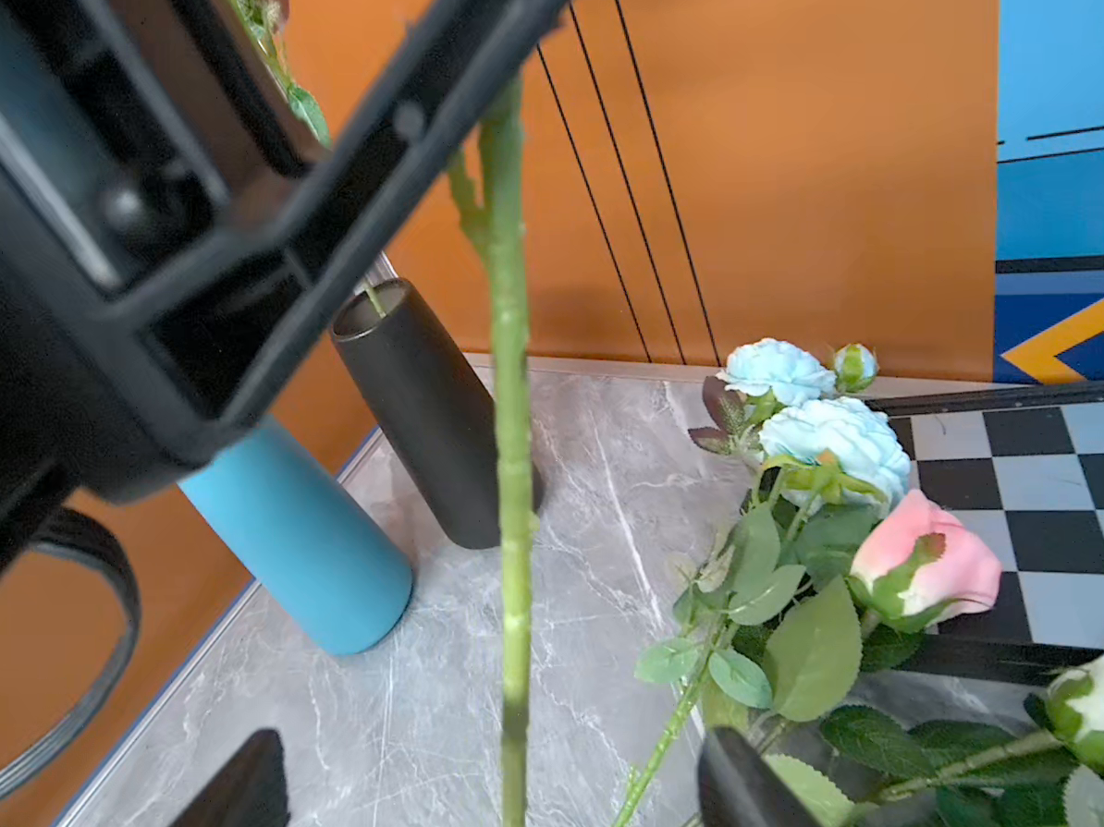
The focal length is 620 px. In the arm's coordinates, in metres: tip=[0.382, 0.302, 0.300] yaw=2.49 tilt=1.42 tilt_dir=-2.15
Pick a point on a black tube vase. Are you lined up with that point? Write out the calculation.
Black tube vase: at (440, 413)
Where the gripper would land if lowered straight down: (494, 761)
Gap right in the image ~ -0.111 m
Gap up in the image ~ 0.314 m
Image right, in the arm's axes = (cos(yaw), sin(yaw)) = (cos(2.49), sin(2.49)) = (-0.795, 0.606)
Image up, in the arm's axes = (-sin(yaw), cos(yaw)) = (-0.606, -0.795)
Move = gap right * image right + gap up * image up = -0.111 * (-0.795, 0.606) + 0.314 * (-0.606, -0.795) = (-0.102, -0.317) m
Goal = tip + move = (0.382, 0.302) + (-0.102, -0.317) = (0.280, -0.015) m
Length of the move = sqrt((-0.102)**2 + (-0.317)**2) = 0.333 m
Lined up (within 0.02 m)? 0.333 >= 0.02, so no
